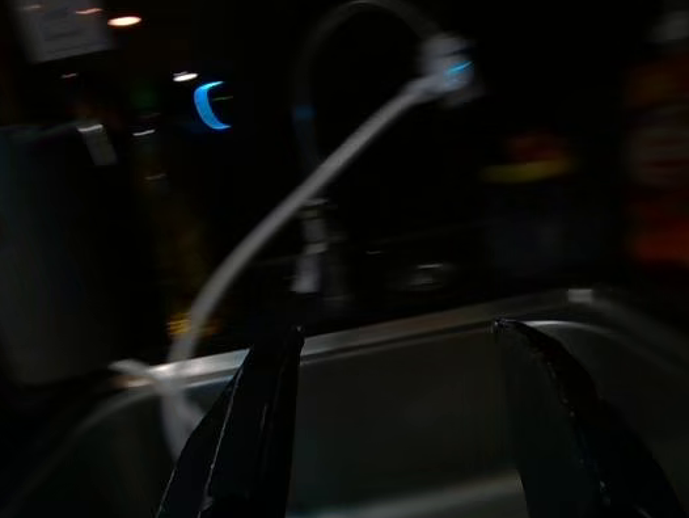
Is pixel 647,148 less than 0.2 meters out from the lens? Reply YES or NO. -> NO.
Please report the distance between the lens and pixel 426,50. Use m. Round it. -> 0.47
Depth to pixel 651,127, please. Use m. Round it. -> 0.50
